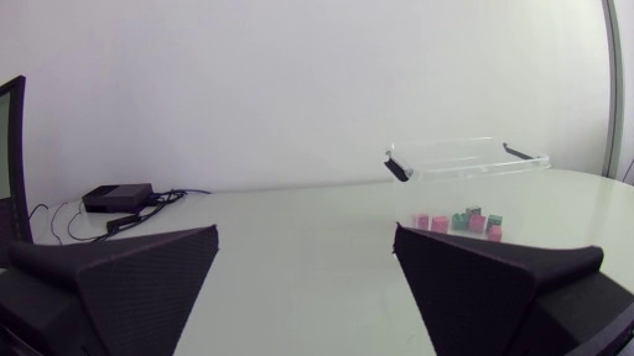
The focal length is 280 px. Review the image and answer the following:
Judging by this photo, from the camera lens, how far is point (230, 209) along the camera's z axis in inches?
28.19

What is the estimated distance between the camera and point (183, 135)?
2.576 feet

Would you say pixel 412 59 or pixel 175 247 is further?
pixel 412 59

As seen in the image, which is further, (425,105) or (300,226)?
(425,105)

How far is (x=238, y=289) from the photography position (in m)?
0.417

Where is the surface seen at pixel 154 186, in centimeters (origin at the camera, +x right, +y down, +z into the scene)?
(-54.8, 3.4, 83.6)

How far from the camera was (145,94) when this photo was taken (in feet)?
2.415

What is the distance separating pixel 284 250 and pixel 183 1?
753mm

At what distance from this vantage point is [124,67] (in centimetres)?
70.1

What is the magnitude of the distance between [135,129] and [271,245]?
622 millimetres

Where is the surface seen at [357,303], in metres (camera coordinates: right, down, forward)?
(0.059, 0.183, 0.377)

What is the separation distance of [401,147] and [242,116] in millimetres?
469

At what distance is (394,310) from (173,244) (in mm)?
358

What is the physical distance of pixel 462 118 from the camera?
791 millimetres

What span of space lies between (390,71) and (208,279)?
2.284 ft

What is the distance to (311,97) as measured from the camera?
30.01 inches

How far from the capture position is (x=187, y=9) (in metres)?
0.658

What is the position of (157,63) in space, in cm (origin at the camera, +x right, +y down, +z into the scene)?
(-48.6, -34.6, 70.8)

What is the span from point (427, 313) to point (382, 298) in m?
0.330

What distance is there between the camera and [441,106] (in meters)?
0.779

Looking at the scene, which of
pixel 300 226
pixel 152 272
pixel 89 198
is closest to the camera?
pixel 152 272

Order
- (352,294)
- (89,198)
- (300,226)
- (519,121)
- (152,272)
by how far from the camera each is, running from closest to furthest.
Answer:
(152,272) < (352,294) < (300,226) < (89,198) < (519,121)

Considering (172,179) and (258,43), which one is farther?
(172,179)
